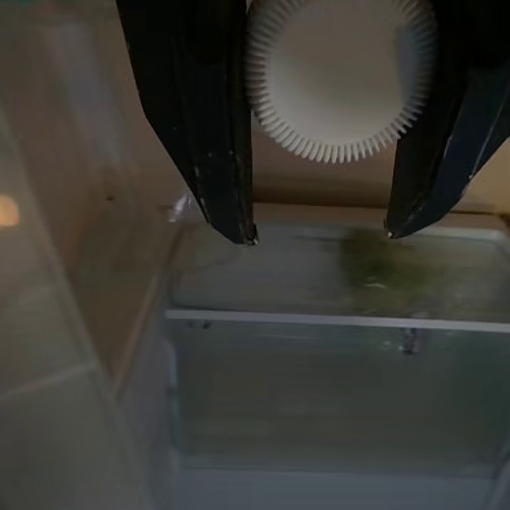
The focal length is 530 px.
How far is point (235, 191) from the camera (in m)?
0.085
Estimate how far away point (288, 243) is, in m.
0.649
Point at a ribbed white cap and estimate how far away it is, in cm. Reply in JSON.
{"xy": [340, 64], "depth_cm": 7.5}
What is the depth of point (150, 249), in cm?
44.2
